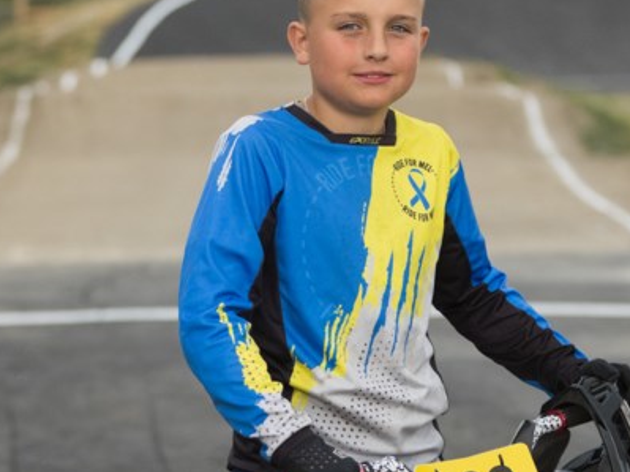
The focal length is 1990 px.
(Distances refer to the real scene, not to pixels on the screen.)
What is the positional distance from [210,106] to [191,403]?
1674cm

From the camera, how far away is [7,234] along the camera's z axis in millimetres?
18046

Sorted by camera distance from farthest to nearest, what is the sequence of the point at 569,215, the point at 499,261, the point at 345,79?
the point at 569,215, the point at 499,261, the point at 345,79

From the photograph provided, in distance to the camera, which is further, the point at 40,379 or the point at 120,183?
the point at 120,183

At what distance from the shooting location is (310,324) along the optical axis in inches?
138

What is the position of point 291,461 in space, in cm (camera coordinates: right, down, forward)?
(-4, 37, 320)

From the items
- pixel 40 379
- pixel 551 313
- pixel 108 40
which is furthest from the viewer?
pixel 108 40

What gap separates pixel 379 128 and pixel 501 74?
87.8ft

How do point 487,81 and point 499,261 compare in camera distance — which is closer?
point 499,261

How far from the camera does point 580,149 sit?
24.4 meters

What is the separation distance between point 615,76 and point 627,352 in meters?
26.3

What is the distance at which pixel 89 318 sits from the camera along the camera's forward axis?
13007mm

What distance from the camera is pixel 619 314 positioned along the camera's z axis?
13.1m

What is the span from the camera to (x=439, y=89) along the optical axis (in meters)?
27.9

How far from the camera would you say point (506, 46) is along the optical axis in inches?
1467

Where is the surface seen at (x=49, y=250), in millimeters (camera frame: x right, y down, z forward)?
(-2259, 122, 16927)

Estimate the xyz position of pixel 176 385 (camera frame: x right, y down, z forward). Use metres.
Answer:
(-0.74, 0.80, 10.59)

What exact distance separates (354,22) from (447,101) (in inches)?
918

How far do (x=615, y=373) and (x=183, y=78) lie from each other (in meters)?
26.3

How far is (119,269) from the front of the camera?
15596mm

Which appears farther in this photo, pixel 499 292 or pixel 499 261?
pixel 499 261

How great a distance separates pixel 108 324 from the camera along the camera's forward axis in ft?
41.8

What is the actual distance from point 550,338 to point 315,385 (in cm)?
49
